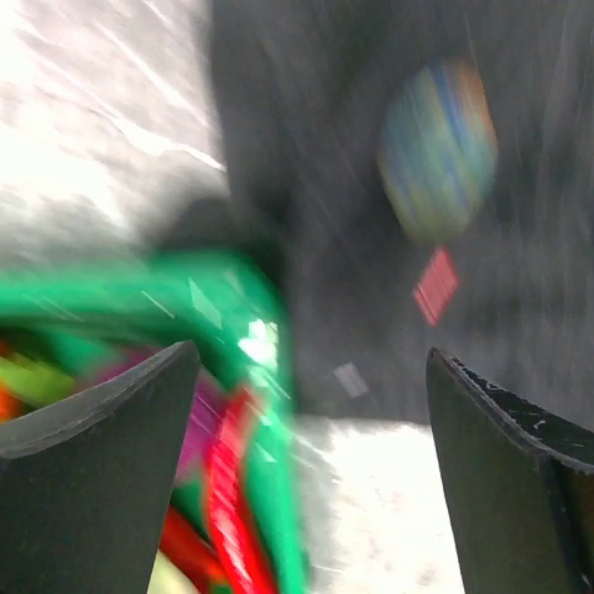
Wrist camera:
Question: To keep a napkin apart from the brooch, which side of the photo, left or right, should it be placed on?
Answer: Left.

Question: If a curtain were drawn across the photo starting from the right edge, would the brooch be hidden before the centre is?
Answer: Yes.

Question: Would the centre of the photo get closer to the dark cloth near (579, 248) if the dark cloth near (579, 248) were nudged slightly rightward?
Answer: No.

